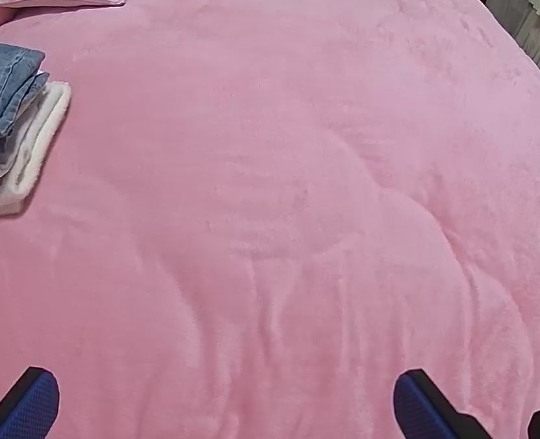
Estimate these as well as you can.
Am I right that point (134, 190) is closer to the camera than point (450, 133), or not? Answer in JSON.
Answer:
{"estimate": true}
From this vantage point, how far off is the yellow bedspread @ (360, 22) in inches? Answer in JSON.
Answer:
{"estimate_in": null}
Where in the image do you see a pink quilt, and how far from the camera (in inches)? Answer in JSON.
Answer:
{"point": [272, 175], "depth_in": 25.8}
